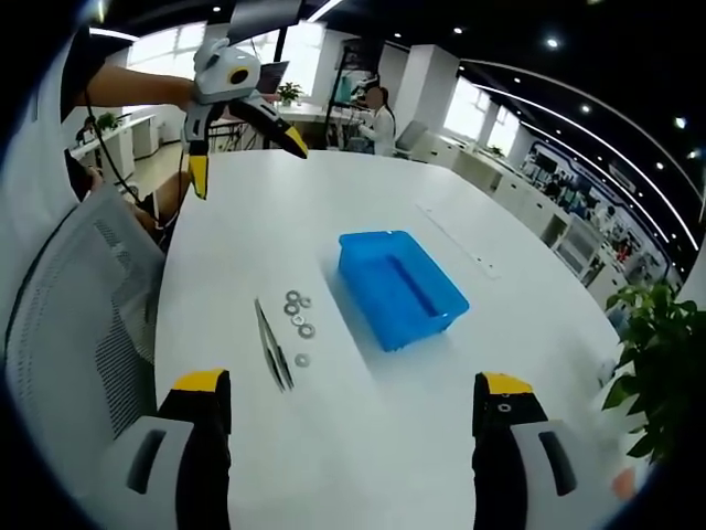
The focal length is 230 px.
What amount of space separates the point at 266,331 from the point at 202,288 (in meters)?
0.111

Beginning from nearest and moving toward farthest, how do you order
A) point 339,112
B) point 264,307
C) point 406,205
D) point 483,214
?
point 264,307
point 406,205
point 483,214
point 339,112

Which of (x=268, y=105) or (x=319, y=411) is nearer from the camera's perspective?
(x=319, y=411)

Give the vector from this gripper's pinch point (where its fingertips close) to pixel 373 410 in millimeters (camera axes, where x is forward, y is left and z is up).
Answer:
(78, -14, -79)

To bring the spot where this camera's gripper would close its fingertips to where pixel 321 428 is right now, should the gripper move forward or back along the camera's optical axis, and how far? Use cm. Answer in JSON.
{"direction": "forward", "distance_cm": 5.3}

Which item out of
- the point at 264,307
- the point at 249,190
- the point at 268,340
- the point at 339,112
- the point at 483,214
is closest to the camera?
the point at 268,340

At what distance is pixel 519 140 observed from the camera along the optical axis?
4425 mm

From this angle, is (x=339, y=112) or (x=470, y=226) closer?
(x=470, y=226)

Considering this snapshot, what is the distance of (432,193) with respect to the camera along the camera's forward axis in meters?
0.708

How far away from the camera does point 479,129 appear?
4.326 m

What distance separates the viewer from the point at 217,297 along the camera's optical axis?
0.255 meters

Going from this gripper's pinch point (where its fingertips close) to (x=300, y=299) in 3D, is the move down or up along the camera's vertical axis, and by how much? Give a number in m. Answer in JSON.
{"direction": "up", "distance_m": 0.024}

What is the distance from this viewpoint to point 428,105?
11.298 feet

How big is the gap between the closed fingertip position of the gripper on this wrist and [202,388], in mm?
87

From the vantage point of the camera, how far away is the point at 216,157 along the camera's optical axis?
61.2 centimetres

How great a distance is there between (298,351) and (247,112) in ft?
0.983

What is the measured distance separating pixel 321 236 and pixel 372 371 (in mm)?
243

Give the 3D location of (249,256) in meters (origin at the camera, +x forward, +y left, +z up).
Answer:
(0.322, 0.158, 0.020)

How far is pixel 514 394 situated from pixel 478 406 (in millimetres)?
17

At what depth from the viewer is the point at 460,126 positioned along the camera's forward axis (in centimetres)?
414.8

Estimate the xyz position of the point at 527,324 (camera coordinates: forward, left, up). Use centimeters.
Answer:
(35.0, -33.0, -10.4)

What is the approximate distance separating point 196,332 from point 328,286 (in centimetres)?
18.3

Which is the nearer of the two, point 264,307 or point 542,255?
point 264,307

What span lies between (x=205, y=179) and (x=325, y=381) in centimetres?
24.8

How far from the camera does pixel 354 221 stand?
18.05 inches

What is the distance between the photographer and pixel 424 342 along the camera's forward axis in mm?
280

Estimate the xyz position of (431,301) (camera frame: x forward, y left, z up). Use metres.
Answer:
(0.327, -0.112, -0.047)
